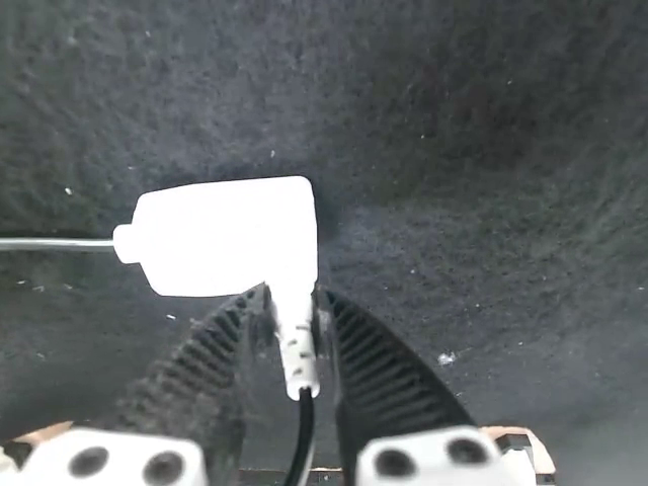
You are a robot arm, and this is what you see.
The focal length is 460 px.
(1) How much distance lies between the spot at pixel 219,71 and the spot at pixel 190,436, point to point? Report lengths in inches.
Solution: 3.2 inches.
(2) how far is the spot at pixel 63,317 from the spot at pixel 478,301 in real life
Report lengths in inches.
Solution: 6.0 inches.
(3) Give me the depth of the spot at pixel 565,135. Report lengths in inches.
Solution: 5.0 inches.
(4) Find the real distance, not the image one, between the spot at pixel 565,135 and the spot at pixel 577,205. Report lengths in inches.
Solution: 1.1 inches.
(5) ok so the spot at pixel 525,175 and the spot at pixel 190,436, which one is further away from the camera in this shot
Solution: The spot at pixel 525,175.
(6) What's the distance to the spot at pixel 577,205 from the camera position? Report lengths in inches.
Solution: 5.7 inches.
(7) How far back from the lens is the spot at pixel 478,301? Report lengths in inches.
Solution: 6.8 inches.
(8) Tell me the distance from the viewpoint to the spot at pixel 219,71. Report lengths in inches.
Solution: 4.4 inches.
